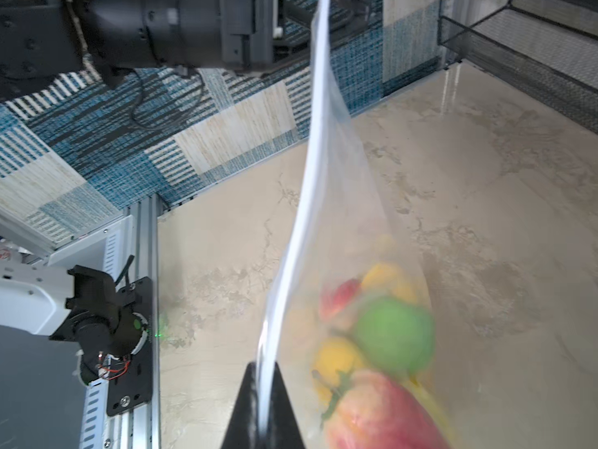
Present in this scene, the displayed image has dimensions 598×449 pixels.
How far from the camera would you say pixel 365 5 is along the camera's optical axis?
7.60 inches

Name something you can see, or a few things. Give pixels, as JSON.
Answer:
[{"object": "green fruit", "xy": [394, 335]}, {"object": "zipper", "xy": [306, 195]}]

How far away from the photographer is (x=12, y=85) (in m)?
0.155

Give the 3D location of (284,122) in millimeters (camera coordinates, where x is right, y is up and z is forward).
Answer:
(-37, 213, 621)

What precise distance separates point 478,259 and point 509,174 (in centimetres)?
14.3

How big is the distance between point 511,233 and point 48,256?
35.42 inches

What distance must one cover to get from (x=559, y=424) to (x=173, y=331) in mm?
454

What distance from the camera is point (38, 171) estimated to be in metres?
0.486

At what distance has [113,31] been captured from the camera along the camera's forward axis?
174 millimetres

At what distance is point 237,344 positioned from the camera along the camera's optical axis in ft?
1.266

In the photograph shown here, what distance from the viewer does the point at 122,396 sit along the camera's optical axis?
1.216 ft

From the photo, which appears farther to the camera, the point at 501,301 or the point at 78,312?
the point at 501,301

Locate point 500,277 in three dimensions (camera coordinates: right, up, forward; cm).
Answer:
(23.6, -5.9, 36.6)

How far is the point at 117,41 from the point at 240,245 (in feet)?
1.115

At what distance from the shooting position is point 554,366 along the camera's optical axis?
0.311 m

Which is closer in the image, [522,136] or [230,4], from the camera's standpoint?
[230,4]

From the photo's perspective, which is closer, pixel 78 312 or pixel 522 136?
pixel 78 312

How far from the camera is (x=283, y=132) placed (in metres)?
0.637
